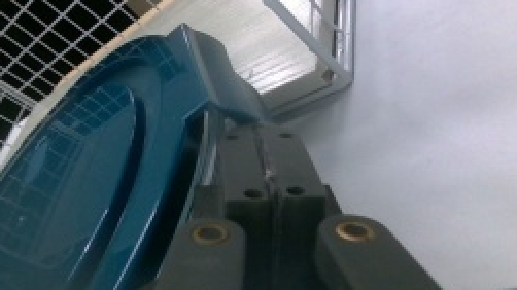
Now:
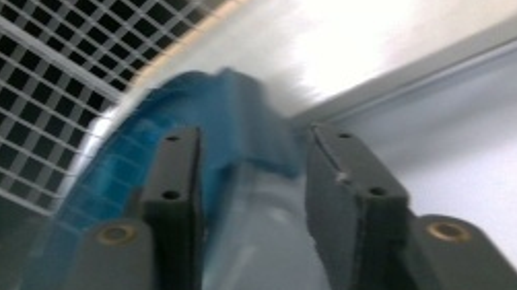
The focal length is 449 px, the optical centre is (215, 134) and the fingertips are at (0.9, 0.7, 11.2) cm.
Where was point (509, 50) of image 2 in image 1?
[310, 100]
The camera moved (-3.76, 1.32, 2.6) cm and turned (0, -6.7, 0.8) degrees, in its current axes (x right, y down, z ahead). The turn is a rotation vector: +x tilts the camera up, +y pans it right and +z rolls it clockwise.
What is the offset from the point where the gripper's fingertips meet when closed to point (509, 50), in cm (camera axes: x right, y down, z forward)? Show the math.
Match in image 1: (310, 100)
Lens distortion: small
With the camera's turn undone = (310, 100) rotated by (0, 6.7, -0.8) degrees = (366, 97)
Shift in x = 366 − 509 = -143 px
Pixels from centre = 366 − 215 = 151 px
Depth = (focal length × move right − pixels from centre × move ahead) / shift = (449 × (-3.76) − 151 × 2.6) / (-143) = (-1688.24 − 392.6) / (-143) = -2080.84 / (-143) = 14.6 cm
Right of the camera = (x − centre x) × depth / focal length = (509 − 215) × 14.6 / 449 = 9.6 cm
Down from the camera = (y − centre y) × depth / focal length = (50 − 134) × 14.6 / 449 = -2.7 cm
Offset = (right, down, depth) − fingertips = (9.6, -2.7, 14.6) − (0.9, 0.7, 11.2) = (8.7, -3.4, 3.4) cm
If I closed now, would that point be between the fingertips? no
